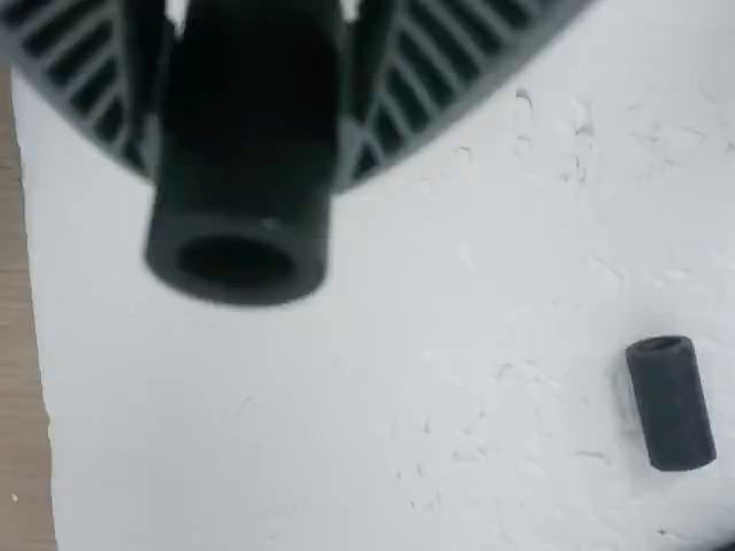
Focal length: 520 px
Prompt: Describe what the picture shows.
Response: A gripper with ribbed fingers holds a dark hollow tube above a scuffed white surface, where a similar black tube lies to the right, with a strip of wood-look surface along the left edge.

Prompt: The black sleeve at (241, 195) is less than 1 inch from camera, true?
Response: No.

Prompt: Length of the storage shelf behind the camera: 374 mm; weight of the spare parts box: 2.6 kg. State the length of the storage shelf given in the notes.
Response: The storage shelf is 374 mm long.

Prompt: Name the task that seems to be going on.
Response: Picking up or placing black tubes

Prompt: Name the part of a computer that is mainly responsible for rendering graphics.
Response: The graphics processing unit (GPU)

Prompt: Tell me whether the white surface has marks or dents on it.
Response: Yes, the white surface has a number of small marks and dents.

